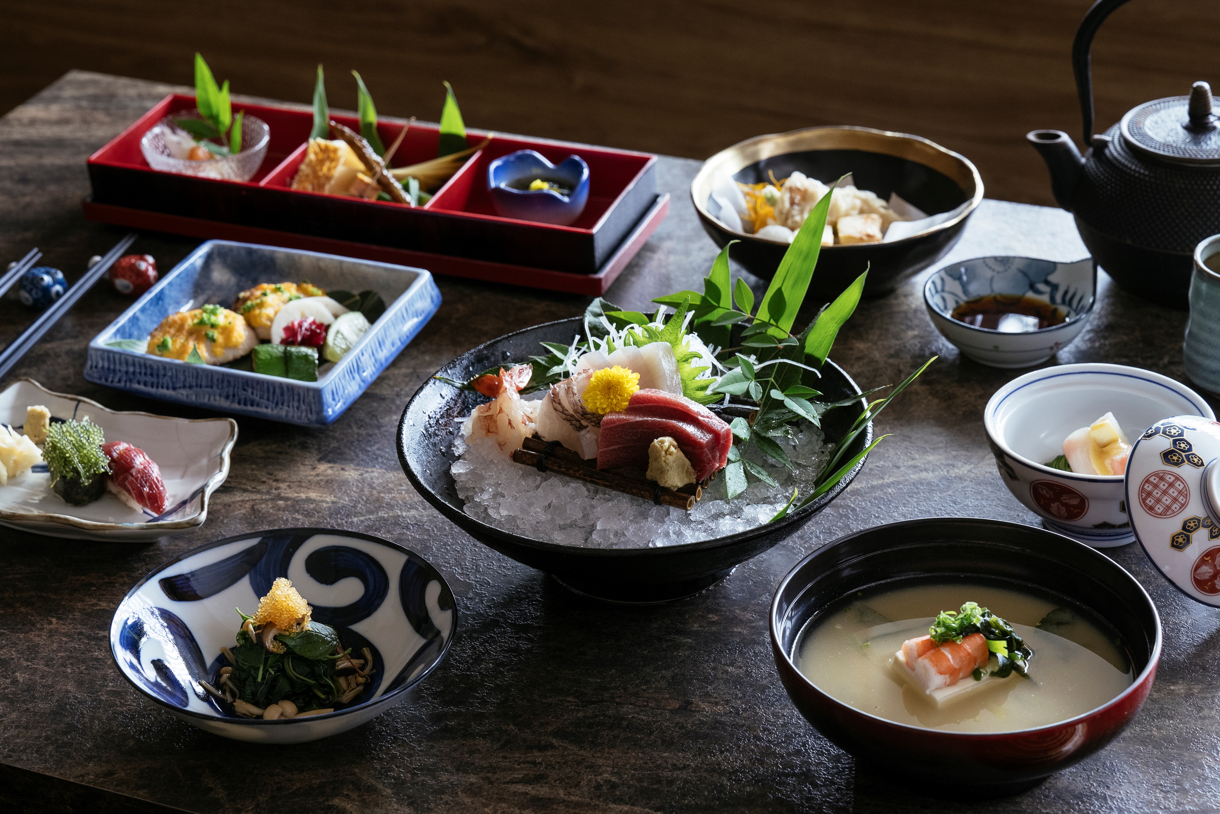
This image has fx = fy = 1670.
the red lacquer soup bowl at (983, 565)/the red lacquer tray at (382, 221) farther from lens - the red lacquer tray
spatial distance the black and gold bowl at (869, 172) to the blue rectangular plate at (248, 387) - 37 centimeters
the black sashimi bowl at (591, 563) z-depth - 65 centimeters
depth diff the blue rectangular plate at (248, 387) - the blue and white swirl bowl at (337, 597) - 13 centimeters
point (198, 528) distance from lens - 78 centimeters
